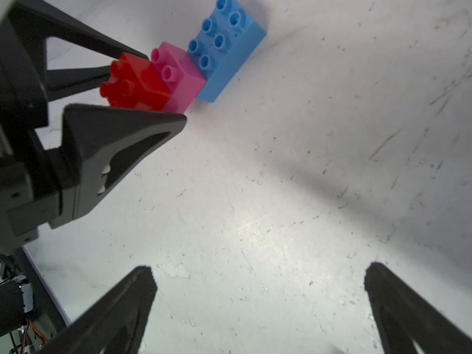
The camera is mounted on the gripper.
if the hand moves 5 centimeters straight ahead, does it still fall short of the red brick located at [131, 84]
Yep.
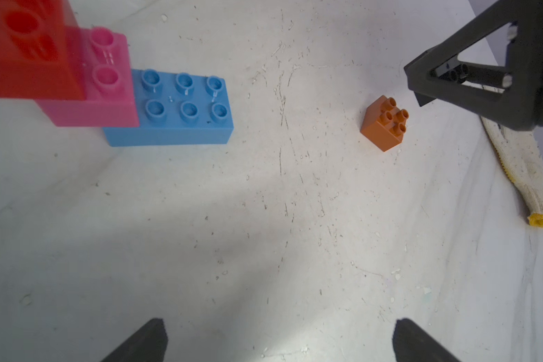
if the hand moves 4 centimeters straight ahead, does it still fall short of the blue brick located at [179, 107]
Yep.
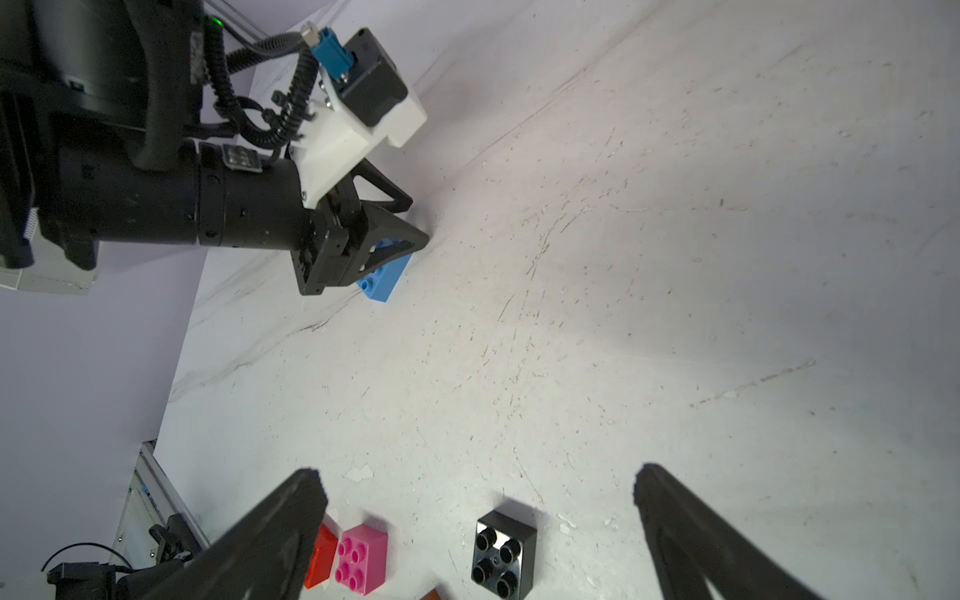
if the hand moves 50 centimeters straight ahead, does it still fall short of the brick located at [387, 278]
Nope.
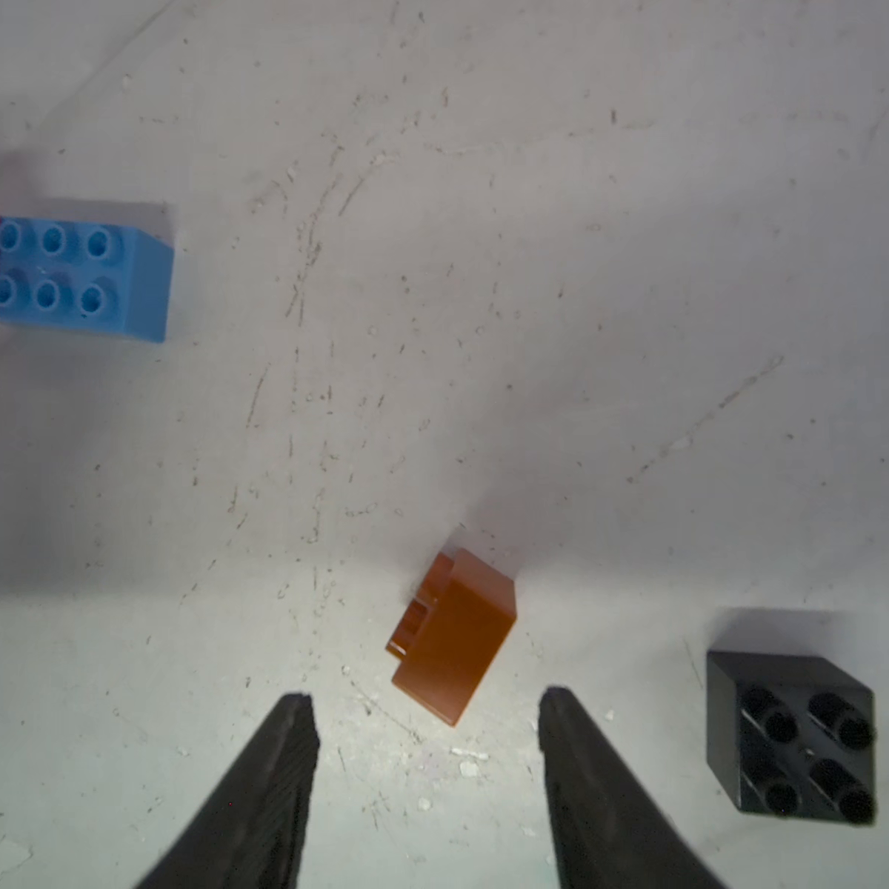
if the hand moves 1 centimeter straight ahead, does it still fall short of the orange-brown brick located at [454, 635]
Yep.
